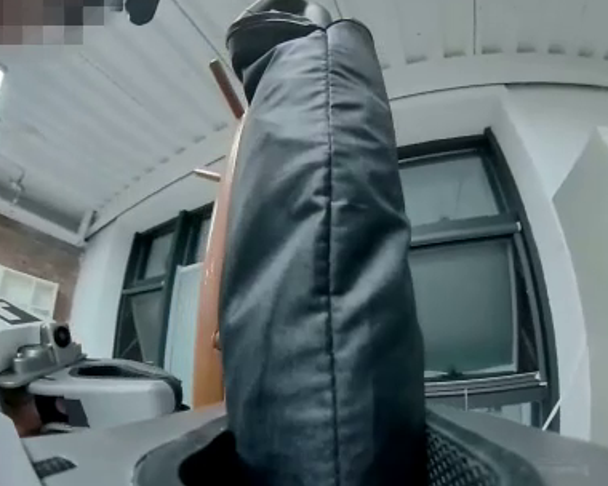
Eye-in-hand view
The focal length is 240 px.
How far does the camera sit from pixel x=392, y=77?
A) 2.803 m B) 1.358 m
B
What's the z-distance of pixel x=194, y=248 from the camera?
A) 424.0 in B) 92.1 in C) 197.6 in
B
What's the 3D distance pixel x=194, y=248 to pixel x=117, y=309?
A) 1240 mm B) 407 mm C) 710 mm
A
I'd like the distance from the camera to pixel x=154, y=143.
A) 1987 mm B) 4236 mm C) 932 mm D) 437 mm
A
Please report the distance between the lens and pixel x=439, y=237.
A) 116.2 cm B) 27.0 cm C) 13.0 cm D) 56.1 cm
A
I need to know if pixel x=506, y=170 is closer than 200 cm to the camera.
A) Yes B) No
A
